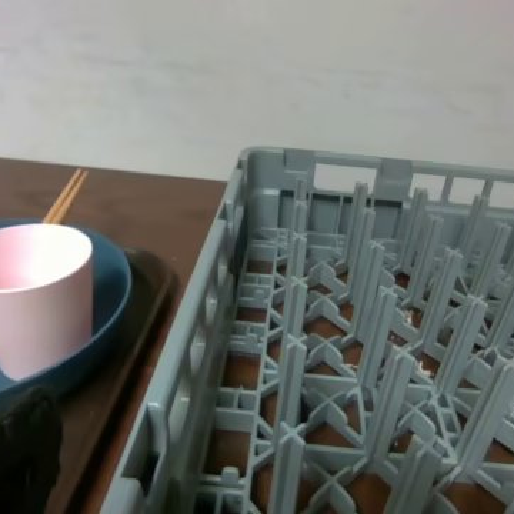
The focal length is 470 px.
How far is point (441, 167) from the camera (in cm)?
41.8
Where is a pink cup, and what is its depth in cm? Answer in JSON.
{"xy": [22, 271], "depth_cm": 30.4}
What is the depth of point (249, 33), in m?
0.512
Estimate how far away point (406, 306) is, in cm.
40.3
